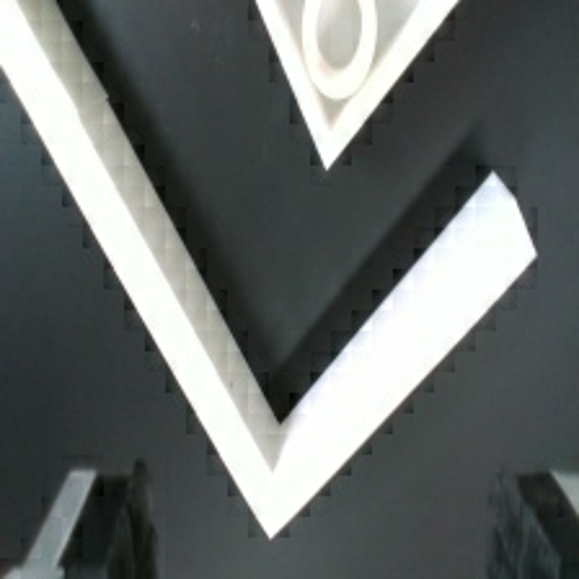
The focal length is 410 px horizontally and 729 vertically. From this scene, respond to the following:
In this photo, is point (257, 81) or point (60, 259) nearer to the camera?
point (257, 81)

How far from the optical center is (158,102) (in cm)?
22.6

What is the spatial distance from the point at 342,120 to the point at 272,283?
7.7 cm

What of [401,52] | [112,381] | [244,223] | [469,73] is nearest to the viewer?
[401,52]

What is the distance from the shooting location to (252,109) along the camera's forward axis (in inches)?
8.72

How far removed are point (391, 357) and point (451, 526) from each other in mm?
100

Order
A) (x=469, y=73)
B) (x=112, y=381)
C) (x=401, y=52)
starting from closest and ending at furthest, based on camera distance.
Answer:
1. (x=401, y=52)
2. (x=469, y=73)
3. (x=112, y=381)

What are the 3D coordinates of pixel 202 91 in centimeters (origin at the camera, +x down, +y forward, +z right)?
(-5.9, 22.2, -4.9)

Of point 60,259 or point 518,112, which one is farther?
point 60,259

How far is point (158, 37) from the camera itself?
21.9 centimetres

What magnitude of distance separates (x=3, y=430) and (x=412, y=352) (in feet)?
0.92

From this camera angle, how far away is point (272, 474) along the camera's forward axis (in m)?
0.24

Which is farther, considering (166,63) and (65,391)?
(65,391)

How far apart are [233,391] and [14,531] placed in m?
0.20

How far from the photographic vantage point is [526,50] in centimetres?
20.2

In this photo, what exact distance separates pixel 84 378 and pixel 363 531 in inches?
7.66

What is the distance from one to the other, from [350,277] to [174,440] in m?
0.13

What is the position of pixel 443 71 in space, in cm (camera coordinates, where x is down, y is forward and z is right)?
(-6.1, 20.8, 7.6)

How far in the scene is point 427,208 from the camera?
0.22 metres

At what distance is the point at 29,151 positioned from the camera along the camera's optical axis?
241 mm

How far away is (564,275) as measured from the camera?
0.737 ft

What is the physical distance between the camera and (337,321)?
0.797 ft

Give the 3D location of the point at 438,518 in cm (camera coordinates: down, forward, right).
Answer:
(8.5, 26.7, 9.4)
